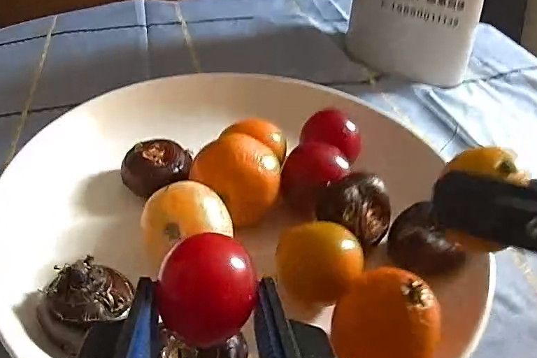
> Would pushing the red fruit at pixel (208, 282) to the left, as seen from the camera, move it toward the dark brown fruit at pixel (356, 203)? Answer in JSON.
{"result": "no"}
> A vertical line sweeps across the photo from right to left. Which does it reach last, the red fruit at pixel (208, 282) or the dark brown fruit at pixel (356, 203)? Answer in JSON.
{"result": "the red fruit"}
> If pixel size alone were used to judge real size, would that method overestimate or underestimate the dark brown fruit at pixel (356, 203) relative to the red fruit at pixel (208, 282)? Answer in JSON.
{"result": "underestimate"}
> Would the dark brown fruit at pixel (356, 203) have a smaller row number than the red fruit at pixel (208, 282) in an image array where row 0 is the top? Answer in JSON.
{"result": "yes"}
